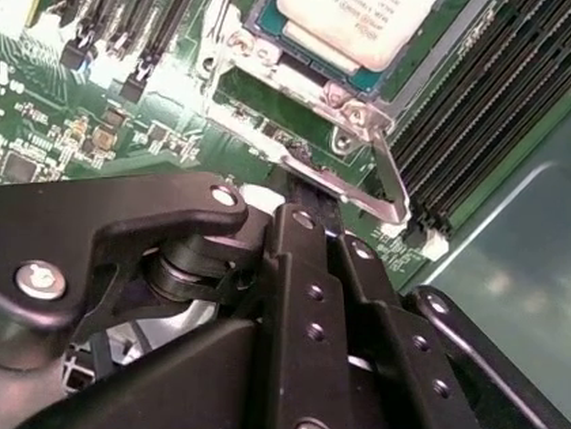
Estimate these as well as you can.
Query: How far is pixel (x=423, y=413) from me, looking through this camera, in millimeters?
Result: The depth is 77 millimeters.
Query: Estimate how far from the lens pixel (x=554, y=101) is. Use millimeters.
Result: 195 millimeters.
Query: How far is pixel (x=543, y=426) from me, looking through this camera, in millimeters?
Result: Estimated at 94 millimeters.
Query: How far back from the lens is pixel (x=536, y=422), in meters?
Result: 0.095 meters.
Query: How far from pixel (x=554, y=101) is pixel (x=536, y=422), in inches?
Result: Roughly 5.3 inches.
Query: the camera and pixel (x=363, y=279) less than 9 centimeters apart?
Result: no
